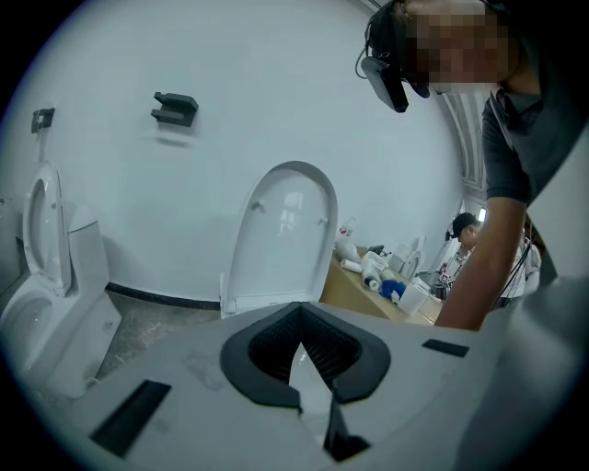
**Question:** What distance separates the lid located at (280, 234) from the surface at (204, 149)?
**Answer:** 46.6 cm.

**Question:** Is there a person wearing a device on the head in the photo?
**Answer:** Yes, a person at the upper right is wearing a device on the head.

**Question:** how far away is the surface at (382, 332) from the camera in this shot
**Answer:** 5.2 cm.

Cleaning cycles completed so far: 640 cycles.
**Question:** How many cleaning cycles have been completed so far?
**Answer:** A total of 640 cleaning cycles have been completed so far.

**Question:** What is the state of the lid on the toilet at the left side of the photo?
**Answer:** Raised and open.

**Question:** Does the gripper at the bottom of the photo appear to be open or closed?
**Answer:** It is not clear from this view.

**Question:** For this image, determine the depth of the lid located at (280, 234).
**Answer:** 45.6 cm.

